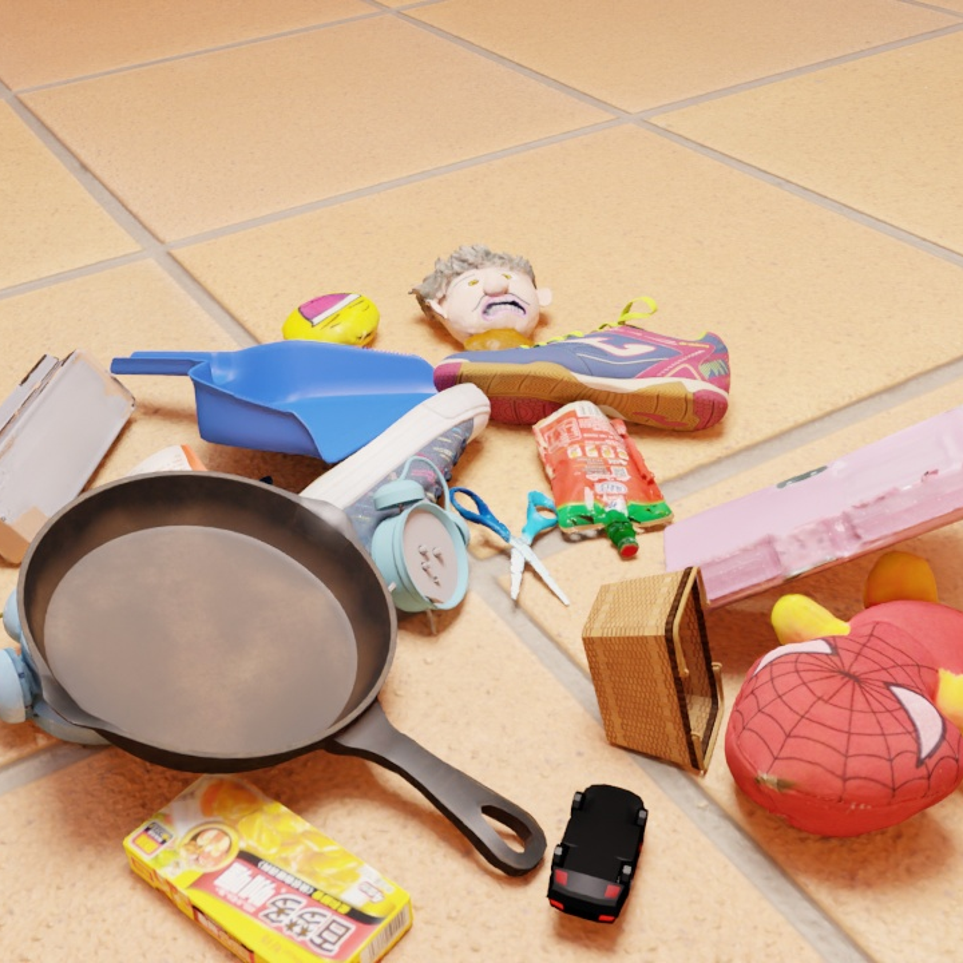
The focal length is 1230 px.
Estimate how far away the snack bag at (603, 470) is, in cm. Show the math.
Edge pixels: (553, 412), (634, 557)
True size: about 12.6 cm
Apparent size = sqrt((634 - 553)^2 + (557 - 412)^2) = 166 px
Distance = focal length * true size / apparent size = 1230 * 12.6 / 166 = 93.4 cm
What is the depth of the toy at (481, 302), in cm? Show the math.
Edge pixels: (413, 294), (551, 295)
True size: about 12.8 cm
Apparent size = sqrt((551 - 413)^2 + (295 - 294)^2) = 138 px
Distance = focal length * true size / apparent size = 1230 * 12.8 / 138 = 114.1 cm
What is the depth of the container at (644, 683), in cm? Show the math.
Edge pixels: (649, 575), (694, 772)
True size: about 12.0 cm
Apparent size = sqrt((694 - 649)^2 + (772 - 575)^2) = 202 px
Distance = focal length * true size / apparent size = 1230 * 12.0 / 202 = 73.1 cm
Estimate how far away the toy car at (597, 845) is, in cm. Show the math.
Edge pixels: (616, 786), (578, 917)
True size: about 7.3 cm
Apparent size = sqrt((616 - 578)^2 + (917 - 786)^2) = 136 px
Distance = focal length * true size / apparent size = 1230 * 7.3 / 136 = 66.0 cm
